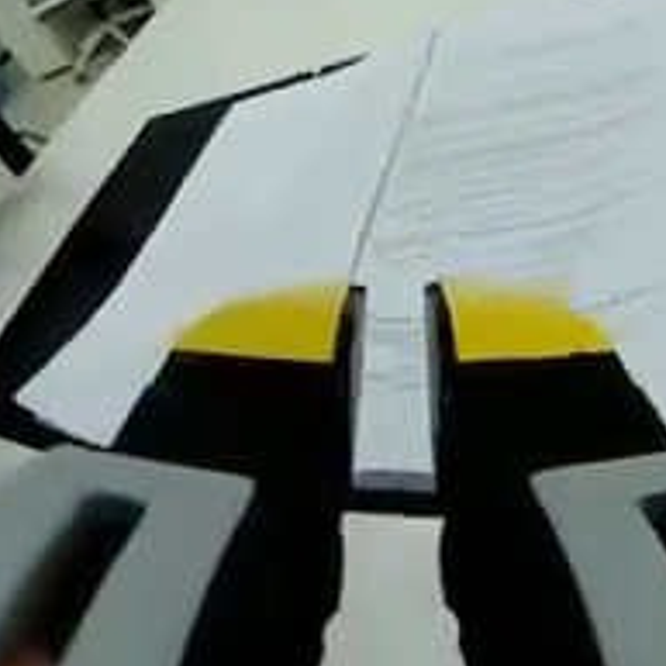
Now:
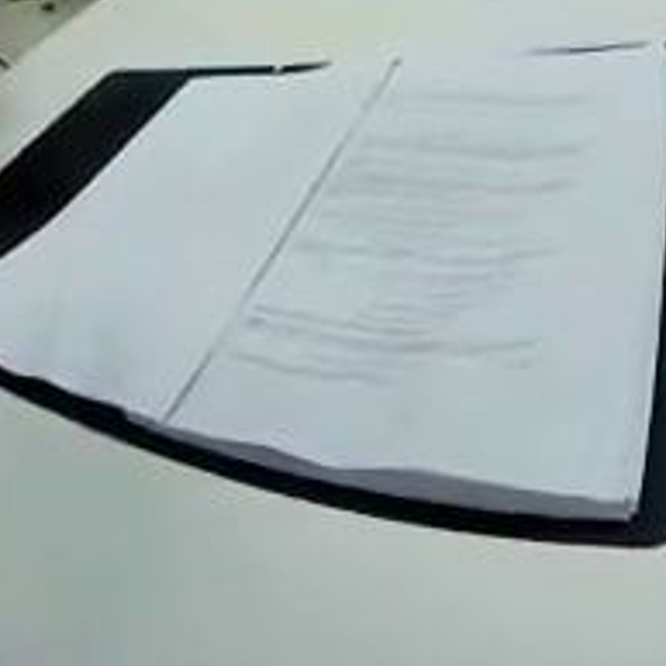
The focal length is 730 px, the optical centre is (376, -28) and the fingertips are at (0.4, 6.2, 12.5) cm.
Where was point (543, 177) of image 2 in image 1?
[619, 110]
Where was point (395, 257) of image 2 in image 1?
[486, 232]
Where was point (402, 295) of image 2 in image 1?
[504, 270]
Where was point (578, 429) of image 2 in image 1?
out of view
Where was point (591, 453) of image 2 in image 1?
out of view
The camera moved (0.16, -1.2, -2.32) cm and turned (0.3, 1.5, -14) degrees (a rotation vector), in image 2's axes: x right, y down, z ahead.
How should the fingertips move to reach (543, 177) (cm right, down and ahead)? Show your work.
Same point in image 1: (619, 110)
Lens distortion: too large to triangulate
Depth by eye ≈ 34.2 cm
Right of the camera ≈ 8.2 cm
Down from the camera ≈ 10.1 cm
From the fingertips = (right, down, depth) − fingertips = (8.2, 10.1, 34.2) − (0.4, 6.2, 12.5) = (7.8, 3.9, 21.7) cm
Between the fingers? no
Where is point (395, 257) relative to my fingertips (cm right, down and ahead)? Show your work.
Same point in image 1: (486, 232)
Lens distortion: too large to triangulate
Depth by eye ≈ 31.9 cm
Right of the camera ≈ 0.8 cm
Down from the camera ≈ 13.1 cm
From the fingertips = (right, down, depth) − fingertips = (0.8, 13.1, 31.9) − (0.4, 6.2, 12.5) = (0.4, 6.9, 19.4) cm
Between the fingers? no
